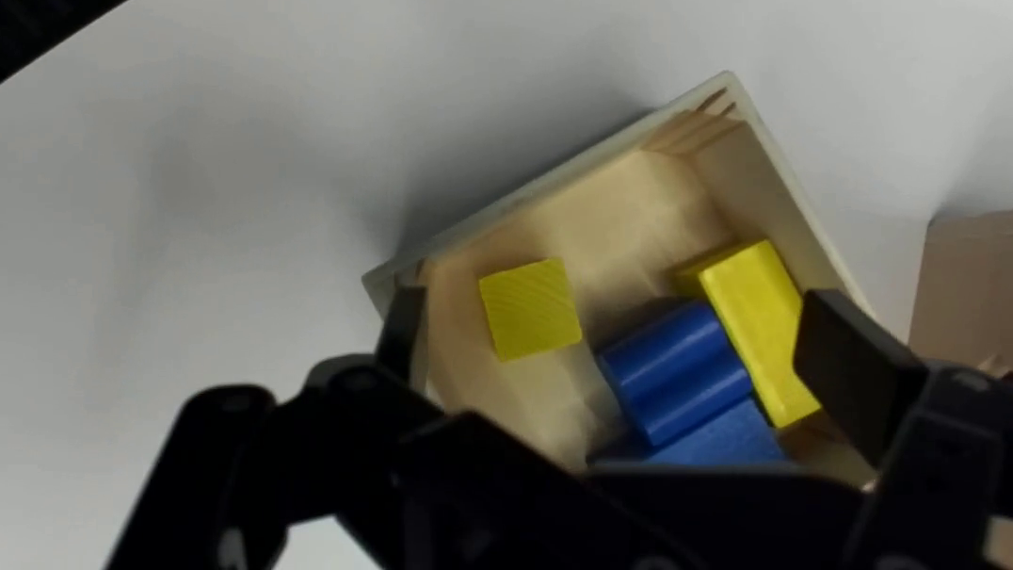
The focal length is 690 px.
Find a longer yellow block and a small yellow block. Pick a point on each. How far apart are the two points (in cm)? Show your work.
Longer yellow block: pixel (758, 329), depth ≈ 23.5 cm
Small yellow block: pixel (532, 308), depth ≈ 23.9 cm
Difference across the image ≈ 7.7 cm
Depth difference = 23.9 - 23.5 = 0.4 cm
Total distance = √(difference across the image² + depth difference²) = √(7.7² + 0.4²) = 7.7 cm
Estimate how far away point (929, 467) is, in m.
0.09
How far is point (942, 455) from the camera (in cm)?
9.0
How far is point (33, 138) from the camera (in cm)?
27.5
